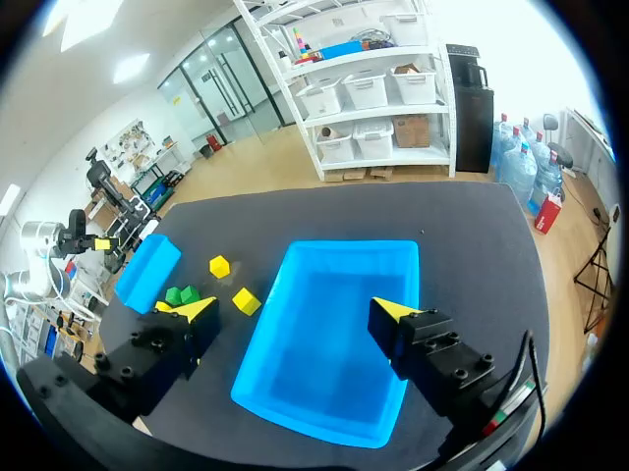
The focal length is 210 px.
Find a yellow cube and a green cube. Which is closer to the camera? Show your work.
Yellow cube: at (246, 301), depth ≈ 30.7 cm
Green cube: at (191, 296), depth ≈ 36.1 cm
Compare the depths: 30.7 < 36.1
Closer: yellow cube
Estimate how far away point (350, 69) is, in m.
1.30
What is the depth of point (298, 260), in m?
0.29
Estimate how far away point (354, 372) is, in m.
0.20
